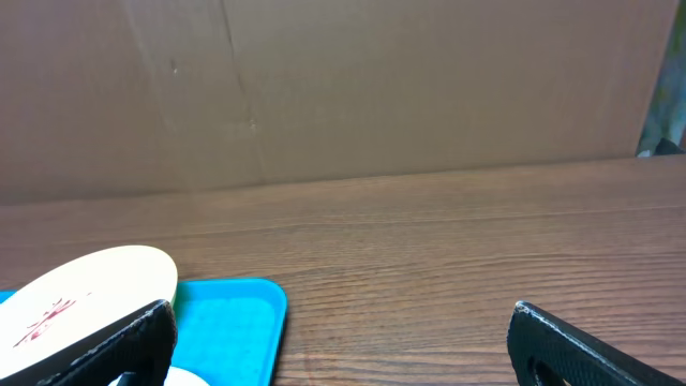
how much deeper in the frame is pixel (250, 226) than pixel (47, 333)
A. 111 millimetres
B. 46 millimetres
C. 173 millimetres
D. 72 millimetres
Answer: C
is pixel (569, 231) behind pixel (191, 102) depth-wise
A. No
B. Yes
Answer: A
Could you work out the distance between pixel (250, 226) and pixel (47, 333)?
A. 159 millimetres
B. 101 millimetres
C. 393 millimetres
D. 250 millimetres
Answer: D
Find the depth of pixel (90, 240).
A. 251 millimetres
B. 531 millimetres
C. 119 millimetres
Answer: B
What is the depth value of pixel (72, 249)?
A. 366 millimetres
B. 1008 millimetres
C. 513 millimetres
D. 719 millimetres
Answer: C
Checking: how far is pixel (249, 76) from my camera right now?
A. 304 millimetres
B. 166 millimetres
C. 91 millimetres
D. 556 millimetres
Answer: D
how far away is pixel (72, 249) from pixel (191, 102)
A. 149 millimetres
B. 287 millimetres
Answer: B
